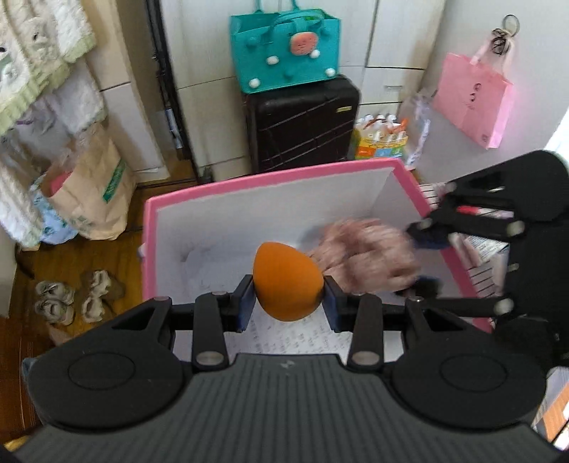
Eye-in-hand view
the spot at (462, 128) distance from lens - 0.783 metres
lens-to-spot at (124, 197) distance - 0.826 metres
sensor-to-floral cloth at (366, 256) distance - 0.148 metres
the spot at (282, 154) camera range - 0.823 metres
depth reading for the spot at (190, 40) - 0.621 metres
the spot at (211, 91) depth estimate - 0.793 metres
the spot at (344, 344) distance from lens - 0.221 metres
